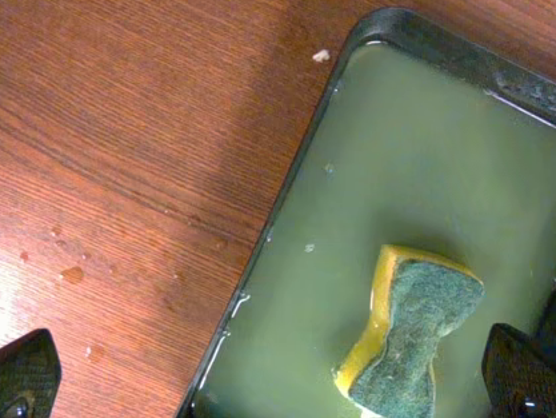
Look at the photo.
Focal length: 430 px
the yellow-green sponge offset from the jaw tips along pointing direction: 12.2 cm
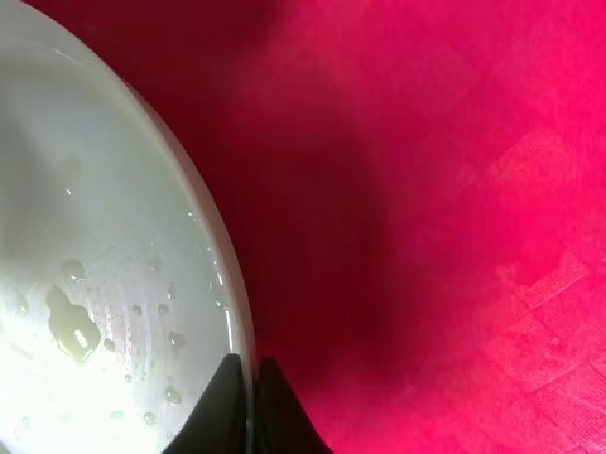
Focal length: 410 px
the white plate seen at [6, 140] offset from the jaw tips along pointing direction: 5.2 cm
